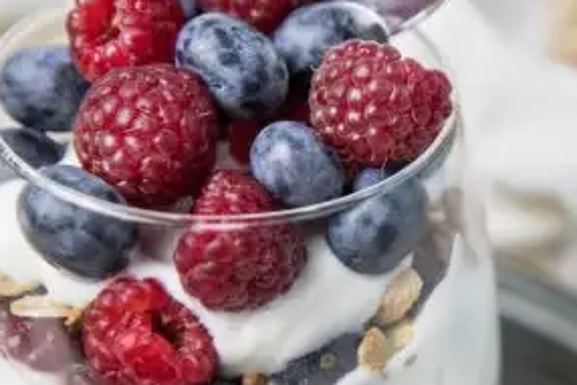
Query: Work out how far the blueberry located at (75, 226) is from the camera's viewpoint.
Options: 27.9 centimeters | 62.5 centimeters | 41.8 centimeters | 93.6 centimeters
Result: 41.8 centimeters
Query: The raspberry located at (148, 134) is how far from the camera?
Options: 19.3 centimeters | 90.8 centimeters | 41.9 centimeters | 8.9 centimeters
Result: 41.9 centimeters
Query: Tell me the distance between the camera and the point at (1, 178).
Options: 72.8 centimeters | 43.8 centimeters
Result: 43.8 centimeters
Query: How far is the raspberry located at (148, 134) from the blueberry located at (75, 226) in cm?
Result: 1.6 centimeters.
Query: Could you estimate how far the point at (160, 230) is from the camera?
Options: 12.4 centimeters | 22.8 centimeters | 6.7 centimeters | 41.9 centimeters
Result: 41.9 centimeters
